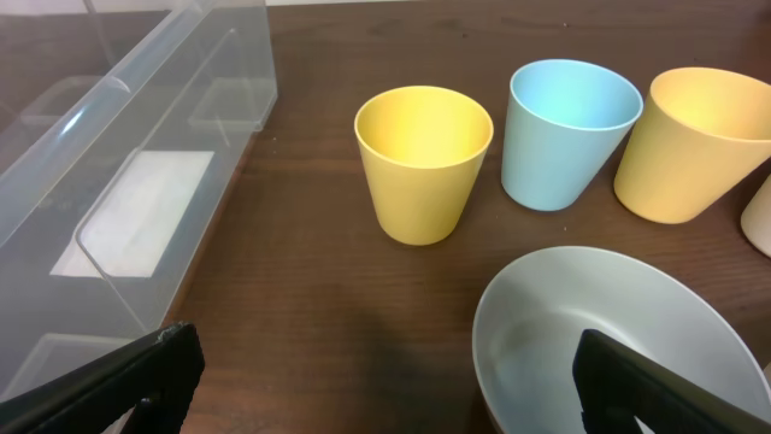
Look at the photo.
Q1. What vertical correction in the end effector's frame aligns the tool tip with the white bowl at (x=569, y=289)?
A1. Shift 0.06 m down.

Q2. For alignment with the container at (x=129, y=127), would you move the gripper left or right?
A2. The answer is left.

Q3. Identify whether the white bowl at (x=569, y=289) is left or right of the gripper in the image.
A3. right

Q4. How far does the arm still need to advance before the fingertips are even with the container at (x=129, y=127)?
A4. 0.10 m forward.

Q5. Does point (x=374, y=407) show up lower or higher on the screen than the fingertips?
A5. Point (x=374, y=407) is lower in the image.

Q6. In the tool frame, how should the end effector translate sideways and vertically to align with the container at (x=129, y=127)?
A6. It's 0.11 m left and 0.04 m up.

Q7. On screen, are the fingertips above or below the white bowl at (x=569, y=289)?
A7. In the photo, the fingertips are below the white bowl at (x=569, y=289).

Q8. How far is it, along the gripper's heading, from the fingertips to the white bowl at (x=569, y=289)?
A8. Something like 0.11 m.

